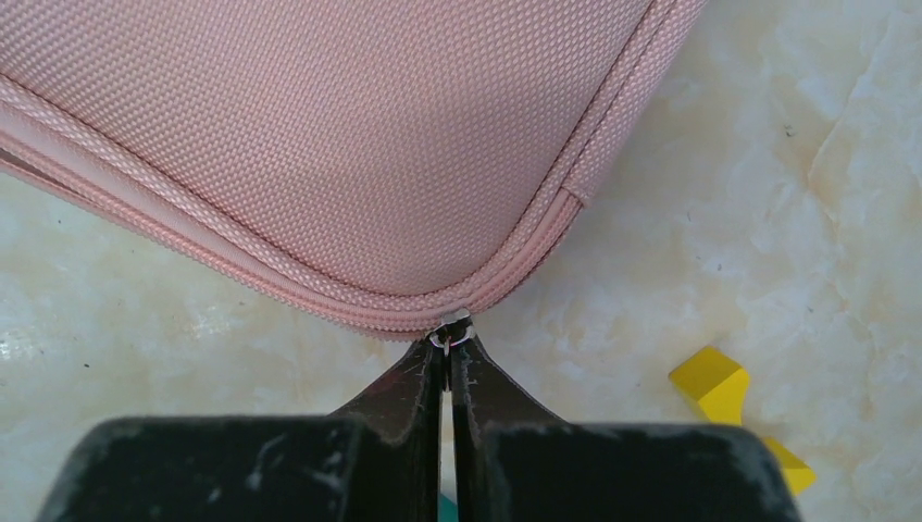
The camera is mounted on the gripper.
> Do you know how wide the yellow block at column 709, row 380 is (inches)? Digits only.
1.1
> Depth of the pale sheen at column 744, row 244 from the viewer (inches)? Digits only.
8.4
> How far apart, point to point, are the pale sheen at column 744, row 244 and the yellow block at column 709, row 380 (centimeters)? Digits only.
6.4
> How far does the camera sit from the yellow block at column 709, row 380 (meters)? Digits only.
0.206
